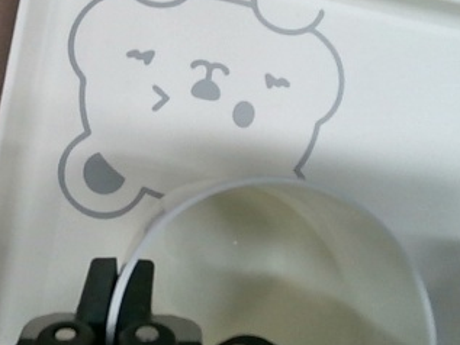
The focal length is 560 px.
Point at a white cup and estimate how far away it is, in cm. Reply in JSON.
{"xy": [269, 257], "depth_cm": 20.1}
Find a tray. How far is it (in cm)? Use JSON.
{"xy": [177, 58], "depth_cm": 20.3}
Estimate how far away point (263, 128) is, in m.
0.207
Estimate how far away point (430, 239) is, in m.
0.214
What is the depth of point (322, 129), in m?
0.210
